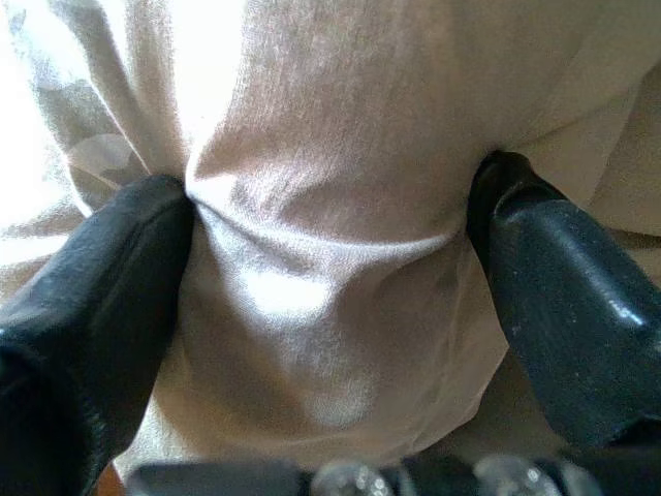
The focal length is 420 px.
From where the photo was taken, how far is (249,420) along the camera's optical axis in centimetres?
8.8

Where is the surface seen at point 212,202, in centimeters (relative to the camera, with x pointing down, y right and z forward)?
(-0.8, -2.2, 7.9)

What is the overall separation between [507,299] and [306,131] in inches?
1.97

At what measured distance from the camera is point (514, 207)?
76 mm

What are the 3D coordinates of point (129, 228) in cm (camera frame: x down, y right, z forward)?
(-0.3, -3.2, 6.7)

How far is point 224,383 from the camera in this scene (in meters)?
0.087

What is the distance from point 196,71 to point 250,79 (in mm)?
11

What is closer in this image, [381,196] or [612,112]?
[381,196]

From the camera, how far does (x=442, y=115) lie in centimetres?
7.0

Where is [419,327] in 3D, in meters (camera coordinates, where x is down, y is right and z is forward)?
(0.018, 0.020, 0.090)

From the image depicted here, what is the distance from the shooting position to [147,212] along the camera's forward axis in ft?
0.237

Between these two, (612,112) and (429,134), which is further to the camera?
(612,112)

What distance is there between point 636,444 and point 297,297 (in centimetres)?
5.4

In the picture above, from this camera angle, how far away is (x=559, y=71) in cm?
8.1

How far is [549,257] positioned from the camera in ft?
0.218

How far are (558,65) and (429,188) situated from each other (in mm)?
36

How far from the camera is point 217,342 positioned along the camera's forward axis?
8.4 cm

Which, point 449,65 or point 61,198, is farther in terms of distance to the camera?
point 61,198

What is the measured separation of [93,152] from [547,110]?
9.8cm

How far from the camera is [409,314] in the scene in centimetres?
8.7

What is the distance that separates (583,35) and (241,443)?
10.7 cm
